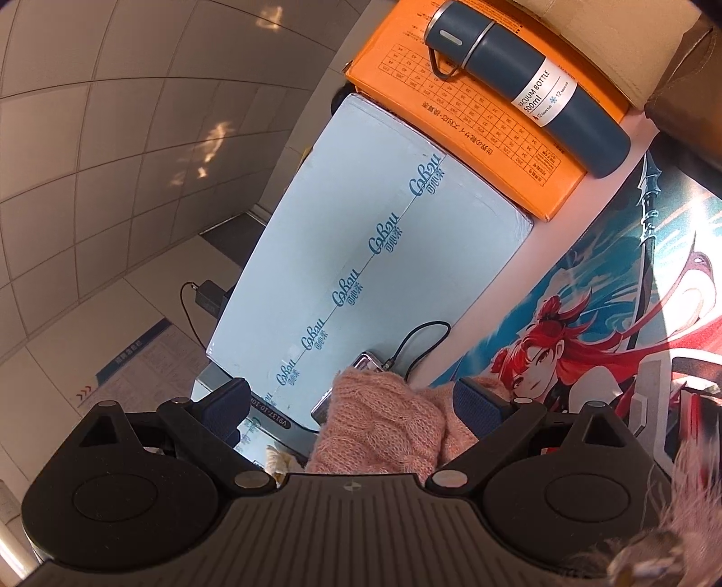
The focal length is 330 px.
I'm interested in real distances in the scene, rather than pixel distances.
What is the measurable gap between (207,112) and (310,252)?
8.610 ft

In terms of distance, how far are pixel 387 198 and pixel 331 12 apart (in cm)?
351.4

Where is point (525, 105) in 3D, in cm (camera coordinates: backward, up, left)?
(-24.2, 17.9, -16.2)

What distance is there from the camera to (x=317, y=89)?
11.662ft

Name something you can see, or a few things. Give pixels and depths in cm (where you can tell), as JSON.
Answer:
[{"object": "phone", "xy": [361, 366]}, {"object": "anime-print mat", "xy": [587, 316], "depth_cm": 17.8}]

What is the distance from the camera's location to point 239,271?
3568mm

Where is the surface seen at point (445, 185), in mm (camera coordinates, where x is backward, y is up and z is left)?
(-360, 132, -110)

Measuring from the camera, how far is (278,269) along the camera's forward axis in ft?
1.459

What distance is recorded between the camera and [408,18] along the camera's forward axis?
272mm

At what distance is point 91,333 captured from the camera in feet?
6.990

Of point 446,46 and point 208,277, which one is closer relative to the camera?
point 446,46

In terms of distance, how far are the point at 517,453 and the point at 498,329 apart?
0.245 m

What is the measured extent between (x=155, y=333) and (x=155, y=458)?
2917 mm

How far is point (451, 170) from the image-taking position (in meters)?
0.352

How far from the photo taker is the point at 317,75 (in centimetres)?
334.8

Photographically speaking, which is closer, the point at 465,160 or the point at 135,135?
the point at 465,160

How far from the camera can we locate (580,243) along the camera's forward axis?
0.231 m

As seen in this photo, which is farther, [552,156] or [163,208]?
[163,208]
